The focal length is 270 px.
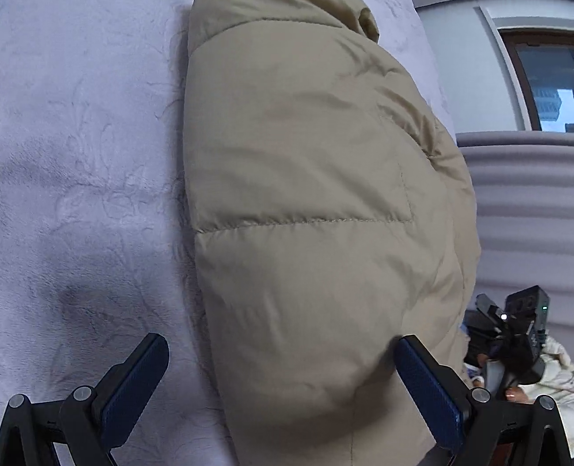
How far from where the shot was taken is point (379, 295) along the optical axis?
0.11 m

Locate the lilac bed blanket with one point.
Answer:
(35,176)

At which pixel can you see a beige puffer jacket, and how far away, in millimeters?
(300,220), 109 millimeters

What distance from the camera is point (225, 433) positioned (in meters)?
0.16

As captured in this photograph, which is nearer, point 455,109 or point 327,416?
point 327,416

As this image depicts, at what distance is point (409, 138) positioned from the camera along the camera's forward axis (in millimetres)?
137

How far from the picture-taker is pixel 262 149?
4.31 inches

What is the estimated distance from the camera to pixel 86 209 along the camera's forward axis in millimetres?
113

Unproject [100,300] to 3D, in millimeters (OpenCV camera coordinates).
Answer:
(-101, 34, 119)

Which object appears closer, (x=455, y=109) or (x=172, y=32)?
(x=172, y=32)

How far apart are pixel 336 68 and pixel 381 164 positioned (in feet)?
0.17

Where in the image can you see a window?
(564, 87)

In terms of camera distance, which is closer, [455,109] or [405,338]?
[405,338]

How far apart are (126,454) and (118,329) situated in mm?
89

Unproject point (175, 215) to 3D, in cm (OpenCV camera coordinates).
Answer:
(-6.5, -1.1, 15.0)

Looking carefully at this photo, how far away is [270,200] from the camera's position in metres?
0.11

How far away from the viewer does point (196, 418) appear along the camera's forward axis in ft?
0.49

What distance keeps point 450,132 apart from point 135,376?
800mm

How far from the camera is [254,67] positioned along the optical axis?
10.8 cm
